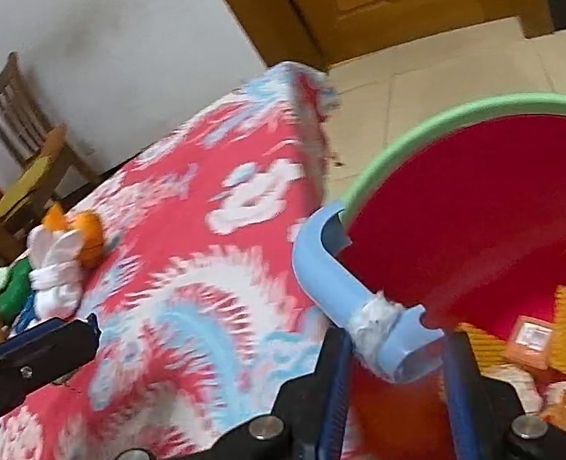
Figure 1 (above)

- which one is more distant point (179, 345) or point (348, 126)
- Point (348, 126).
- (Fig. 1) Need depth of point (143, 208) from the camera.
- ~42 centimetres.
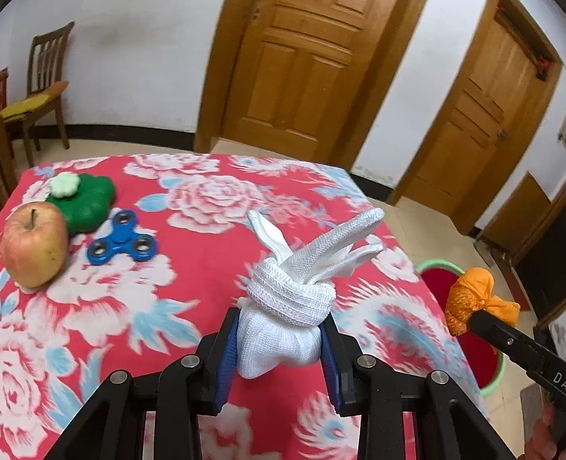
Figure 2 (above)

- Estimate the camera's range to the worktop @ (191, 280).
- ~20 centimetres.
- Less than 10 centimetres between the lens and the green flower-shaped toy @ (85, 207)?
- No.
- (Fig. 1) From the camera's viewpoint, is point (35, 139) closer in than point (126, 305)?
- No.
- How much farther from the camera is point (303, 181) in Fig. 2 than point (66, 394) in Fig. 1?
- 7 centimetres.
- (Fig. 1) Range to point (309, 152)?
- ~35 centimetres.
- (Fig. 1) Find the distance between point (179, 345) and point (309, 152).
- ~18 centimetres.
